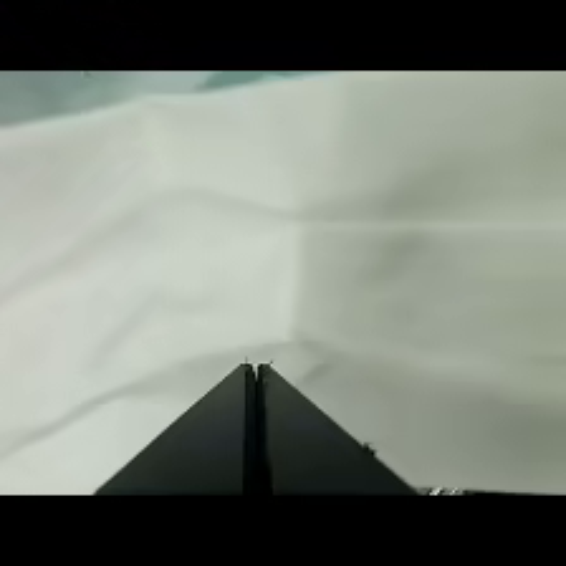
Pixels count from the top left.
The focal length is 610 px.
camera depth of the surface at 253,97 = 10.3 in
point-to-point distance the surface at 253,97–the surface at 362,112 = 2.7 in
farther of the surface at 324,168 and the surface at 162,92 = the surface at 324,168
camera-to-surface at 238,155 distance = 10.4 in
the surface at 291,127 z distance from camera = 11.0 in
